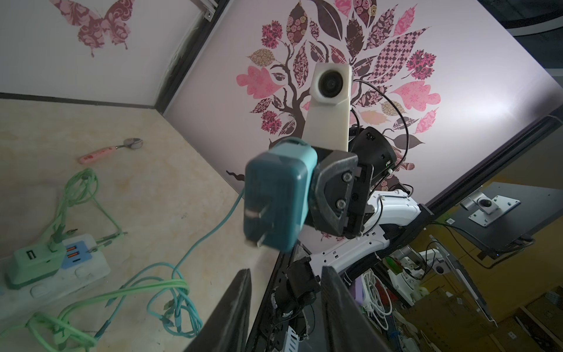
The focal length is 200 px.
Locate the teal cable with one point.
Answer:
(216, 228)

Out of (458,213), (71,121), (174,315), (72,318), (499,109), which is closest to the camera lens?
(72,318)

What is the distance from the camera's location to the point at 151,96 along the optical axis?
79.5 centimetres

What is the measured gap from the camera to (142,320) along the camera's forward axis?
12.86 inches

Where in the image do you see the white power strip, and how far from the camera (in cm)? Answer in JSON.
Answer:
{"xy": [85, 271], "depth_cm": 29.4}

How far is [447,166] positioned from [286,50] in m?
0.704

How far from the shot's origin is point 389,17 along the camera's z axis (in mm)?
646

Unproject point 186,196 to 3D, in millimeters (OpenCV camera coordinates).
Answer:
(-291, 77, 590)

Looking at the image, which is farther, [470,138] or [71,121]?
[470,138]

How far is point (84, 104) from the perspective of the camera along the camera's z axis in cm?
55.5

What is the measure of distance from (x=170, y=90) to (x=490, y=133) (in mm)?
1187

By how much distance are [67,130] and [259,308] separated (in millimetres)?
615

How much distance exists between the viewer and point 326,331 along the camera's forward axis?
8.7cm

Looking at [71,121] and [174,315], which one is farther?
[71,121]

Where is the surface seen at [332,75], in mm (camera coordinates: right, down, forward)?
(43, -78, 176)

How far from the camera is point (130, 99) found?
0.724 m

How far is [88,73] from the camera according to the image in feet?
1.845

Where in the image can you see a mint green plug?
(33, 262)

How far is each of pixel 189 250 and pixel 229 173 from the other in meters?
0.448

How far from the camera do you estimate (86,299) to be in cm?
29.7
